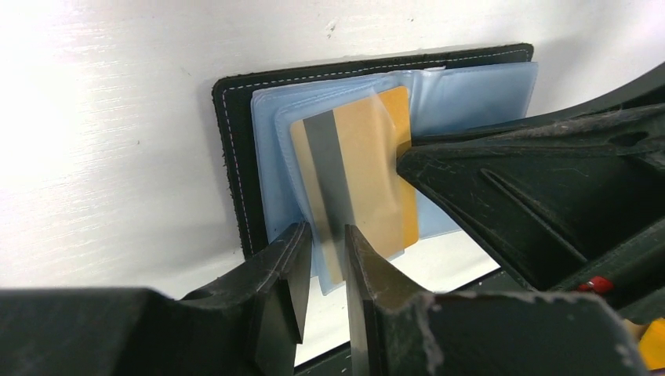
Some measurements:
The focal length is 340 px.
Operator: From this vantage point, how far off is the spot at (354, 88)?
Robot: 13.5 cm.
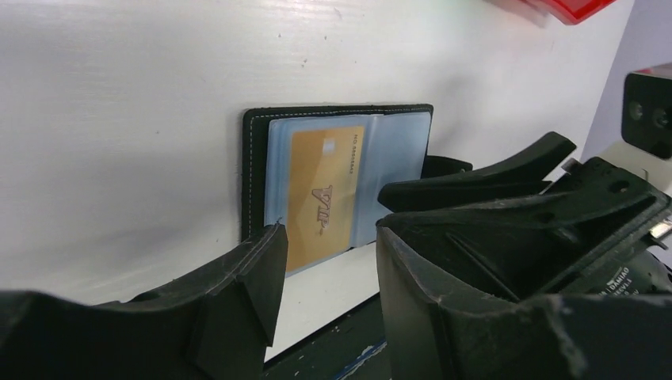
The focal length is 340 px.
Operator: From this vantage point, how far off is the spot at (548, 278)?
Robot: 16.7 cm.
